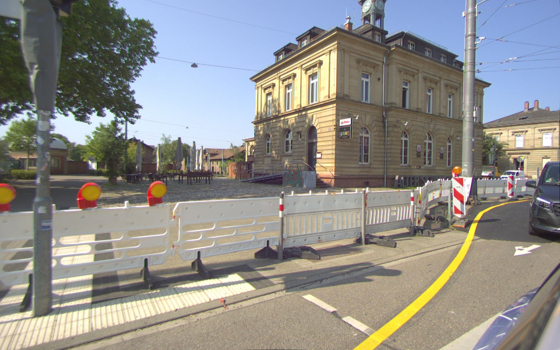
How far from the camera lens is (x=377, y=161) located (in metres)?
21.7

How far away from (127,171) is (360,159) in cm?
2561

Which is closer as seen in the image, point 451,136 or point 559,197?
point 559,197

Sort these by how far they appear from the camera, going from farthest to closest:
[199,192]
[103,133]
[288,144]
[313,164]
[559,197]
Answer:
[103,133]
[288,144]
[313,164]
[199,192]
[559,197]

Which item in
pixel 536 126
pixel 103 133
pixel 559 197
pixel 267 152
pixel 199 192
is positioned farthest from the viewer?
pixel 536 126

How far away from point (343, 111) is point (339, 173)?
4.07 m

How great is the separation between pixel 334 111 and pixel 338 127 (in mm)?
1033

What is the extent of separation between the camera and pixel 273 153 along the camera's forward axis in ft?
87.1

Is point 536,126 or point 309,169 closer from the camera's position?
point 309,169

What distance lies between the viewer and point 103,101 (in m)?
22.5

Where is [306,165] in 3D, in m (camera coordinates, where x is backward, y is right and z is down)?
(-22.46, 2.33, -0.46)

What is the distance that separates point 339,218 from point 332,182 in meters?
11.2

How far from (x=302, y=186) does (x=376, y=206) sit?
524 inches

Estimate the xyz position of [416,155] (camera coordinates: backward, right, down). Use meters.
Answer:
(-23.34, 11.35, -1.29)

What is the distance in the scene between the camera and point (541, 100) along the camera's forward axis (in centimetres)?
5121

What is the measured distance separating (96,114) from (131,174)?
667 centimetres

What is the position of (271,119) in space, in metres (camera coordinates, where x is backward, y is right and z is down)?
(-26.84, -0.41, -4.65)

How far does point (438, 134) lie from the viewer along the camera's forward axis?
25.0m

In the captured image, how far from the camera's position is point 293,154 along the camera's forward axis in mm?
23807

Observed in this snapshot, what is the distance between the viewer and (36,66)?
2634 mm

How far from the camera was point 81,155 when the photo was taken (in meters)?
53.2

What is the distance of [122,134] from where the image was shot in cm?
4370

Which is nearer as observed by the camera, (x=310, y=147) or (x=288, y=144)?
(x=310, y=147)
